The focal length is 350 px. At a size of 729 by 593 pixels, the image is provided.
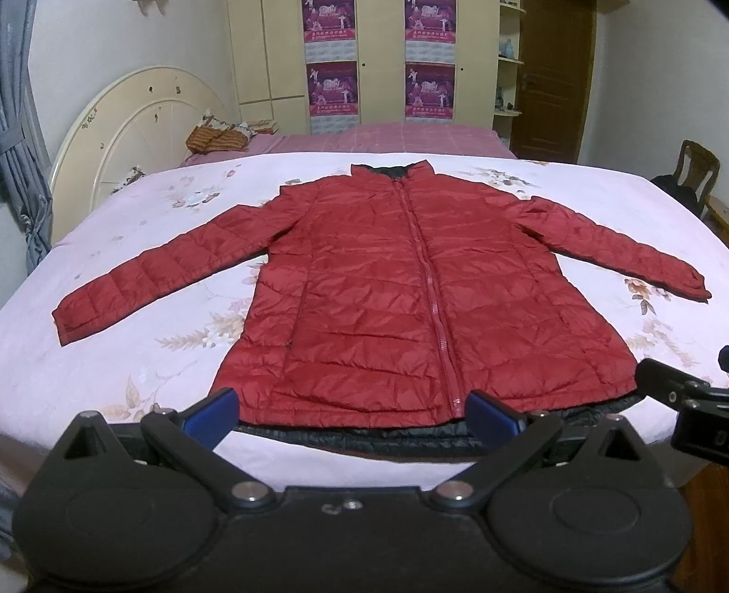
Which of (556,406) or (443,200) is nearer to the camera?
(556,406)

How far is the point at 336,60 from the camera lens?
88.07 inches

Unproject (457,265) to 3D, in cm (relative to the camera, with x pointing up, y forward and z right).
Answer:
(4.4, 47.1, 13.0)

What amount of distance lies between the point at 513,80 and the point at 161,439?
3587mm

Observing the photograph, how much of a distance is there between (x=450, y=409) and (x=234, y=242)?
41.6 cm

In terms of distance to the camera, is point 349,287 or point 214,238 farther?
point 214,238

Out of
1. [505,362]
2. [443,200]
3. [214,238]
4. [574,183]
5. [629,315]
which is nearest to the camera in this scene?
[505,362]

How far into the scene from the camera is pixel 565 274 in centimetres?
48.5

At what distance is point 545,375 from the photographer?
318mm

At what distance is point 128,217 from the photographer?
67.9 centimetres

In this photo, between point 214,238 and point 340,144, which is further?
point 340,144

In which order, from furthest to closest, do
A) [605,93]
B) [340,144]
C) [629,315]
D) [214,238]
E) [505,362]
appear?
[605,93] → [340,144] → [214,238] → [629,315] → [505,362]

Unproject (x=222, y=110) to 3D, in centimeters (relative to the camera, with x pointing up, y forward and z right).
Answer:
(136.7, 212.5, -102.1)

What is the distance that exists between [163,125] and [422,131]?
1537mm

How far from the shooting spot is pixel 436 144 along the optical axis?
5.934ft

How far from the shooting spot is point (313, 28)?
2.050 meters

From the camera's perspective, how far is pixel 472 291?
0.429 metres

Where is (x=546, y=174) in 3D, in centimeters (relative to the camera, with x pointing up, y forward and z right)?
(34.1, 83.0, 50.7)

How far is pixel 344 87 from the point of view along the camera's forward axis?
2385 millimetres

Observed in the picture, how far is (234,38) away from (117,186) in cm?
179.3

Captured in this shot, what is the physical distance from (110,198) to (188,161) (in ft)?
3.526

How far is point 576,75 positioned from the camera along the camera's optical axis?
2.460 m

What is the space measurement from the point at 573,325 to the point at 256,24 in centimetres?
289.5
